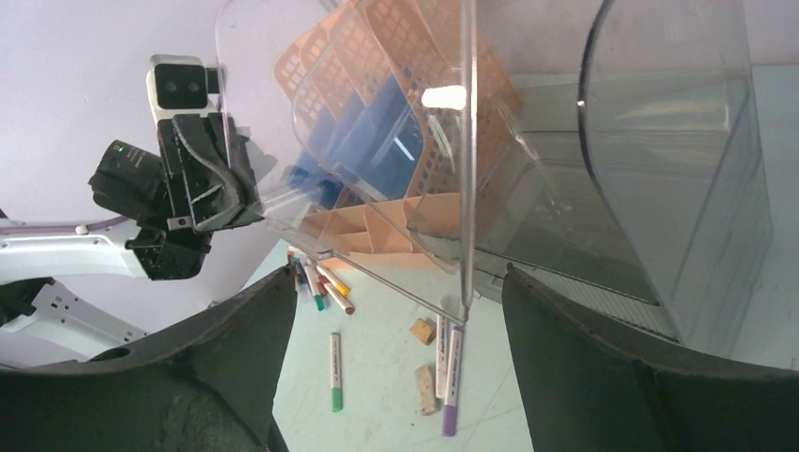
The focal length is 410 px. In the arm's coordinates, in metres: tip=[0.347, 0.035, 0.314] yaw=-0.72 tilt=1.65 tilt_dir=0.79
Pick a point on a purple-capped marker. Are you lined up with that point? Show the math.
Purple-capped marker: pixel (456, 338)
Spot straight below the gripper: below the picture
Error right in the picture ≈ -0.136 m
Error up in the picture ≈ 0.148 m
Picture right, in the arm's axes = (cos(yaw), sin(yaw)) = (cos(-0.72), sin(-0.72)) = (0.752, -0.659)
Picture up, in the arm's axes = (-sin(yaw), cos(yaw)) = (0.659, 0.752)
Move = error right · picture right + error up · picture up = -0.136 · (0.752, -0.659) + 0.148 · (0.659, 0.752) = (-0.005, 0.201) m
Target = tip + move = (0.347, 0.035) + (-0.005, 0.201) = (0.342, 0.236) m
Length of the move = √((-0.005)² + 0.201²) = 0.201 m
Lined up (within 0.02 m)? 0.201 ≥ 0.02, so no
